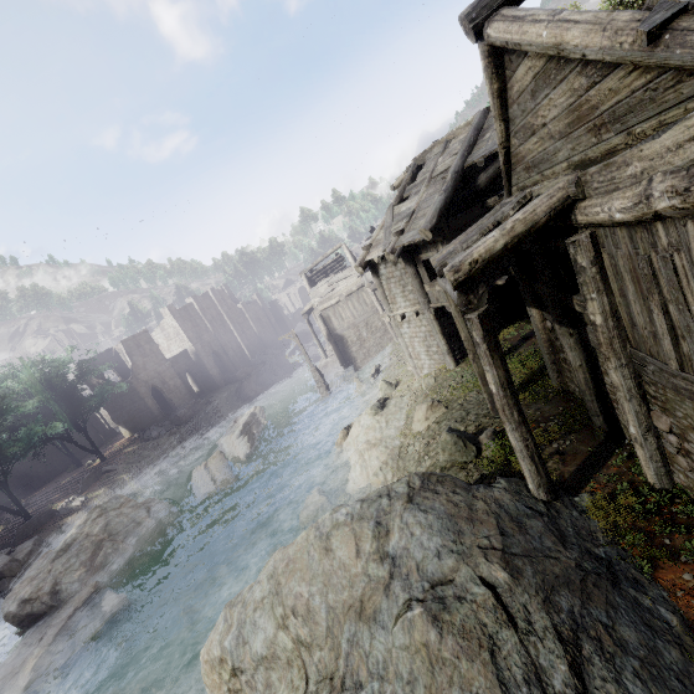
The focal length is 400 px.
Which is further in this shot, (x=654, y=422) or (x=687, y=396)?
(x=654, y=422)

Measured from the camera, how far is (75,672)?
14.8m

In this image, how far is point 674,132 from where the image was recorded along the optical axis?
3.63 m

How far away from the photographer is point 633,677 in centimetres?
432

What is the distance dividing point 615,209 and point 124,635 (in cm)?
2004

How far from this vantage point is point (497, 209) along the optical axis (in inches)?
412

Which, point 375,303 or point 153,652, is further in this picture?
point 375,303

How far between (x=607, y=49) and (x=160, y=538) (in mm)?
25607

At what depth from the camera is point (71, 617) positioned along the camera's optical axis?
16057 mm

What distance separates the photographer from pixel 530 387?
1214cm

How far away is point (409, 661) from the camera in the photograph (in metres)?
4.98

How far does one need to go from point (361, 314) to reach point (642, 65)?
3028cm

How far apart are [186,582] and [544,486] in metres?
16.2

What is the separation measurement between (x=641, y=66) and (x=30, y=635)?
24563 millimetres

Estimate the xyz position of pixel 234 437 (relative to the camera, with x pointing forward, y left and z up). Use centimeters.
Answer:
(2953, 834, -674)

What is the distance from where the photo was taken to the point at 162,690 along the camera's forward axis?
39.3ft

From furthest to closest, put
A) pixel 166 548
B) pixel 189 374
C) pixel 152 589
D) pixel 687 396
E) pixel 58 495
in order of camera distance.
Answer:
pixel 189 374
pixel 58 495
pixel 166 548
pixel 152 589
pixel 687 396

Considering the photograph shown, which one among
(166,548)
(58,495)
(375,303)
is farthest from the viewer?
(58,495)

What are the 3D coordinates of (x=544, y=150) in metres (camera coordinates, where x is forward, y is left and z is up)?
(6.61, -3.30, 3.27)

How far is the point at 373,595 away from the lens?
19.9 feet

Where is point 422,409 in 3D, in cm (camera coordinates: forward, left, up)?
(1451, -280, -230)

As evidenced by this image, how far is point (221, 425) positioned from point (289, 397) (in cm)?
792

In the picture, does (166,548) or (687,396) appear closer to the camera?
(687,396)
